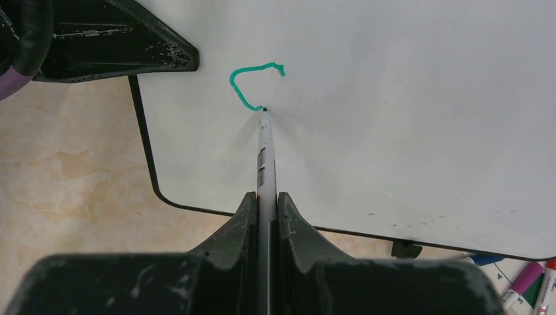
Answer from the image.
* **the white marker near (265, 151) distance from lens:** 6.3 in.
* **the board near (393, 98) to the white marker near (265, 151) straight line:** 3.4 in.
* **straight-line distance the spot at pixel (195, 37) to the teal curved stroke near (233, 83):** 1.3 in.
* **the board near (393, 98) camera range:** 6.9 in.
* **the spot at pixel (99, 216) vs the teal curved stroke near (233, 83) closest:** The teal curved stroke near (233, 83).
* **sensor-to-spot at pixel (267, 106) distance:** 7.3 in.
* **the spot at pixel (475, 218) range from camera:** 10.2 in.
